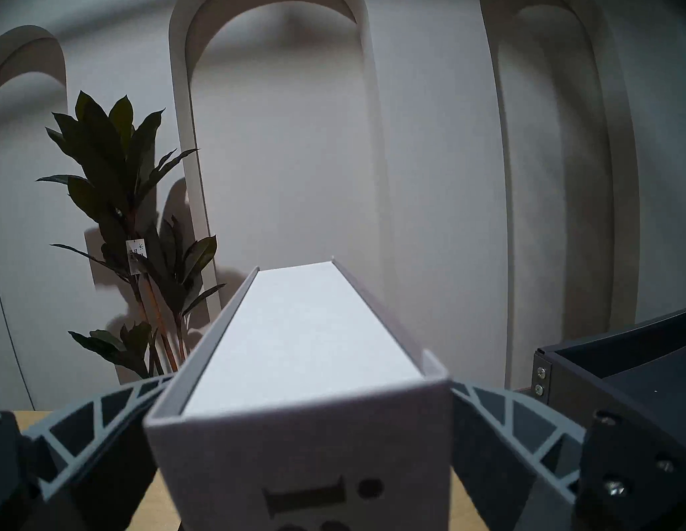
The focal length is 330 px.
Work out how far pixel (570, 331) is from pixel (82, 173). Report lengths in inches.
102.0 inches
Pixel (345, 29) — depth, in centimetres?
138.3 centimetres
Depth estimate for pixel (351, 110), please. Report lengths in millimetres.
1434 millimetres
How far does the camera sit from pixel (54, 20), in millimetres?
1040 millimetres
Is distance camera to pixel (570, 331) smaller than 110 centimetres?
no
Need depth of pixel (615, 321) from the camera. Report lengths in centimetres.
165.0 centimetres
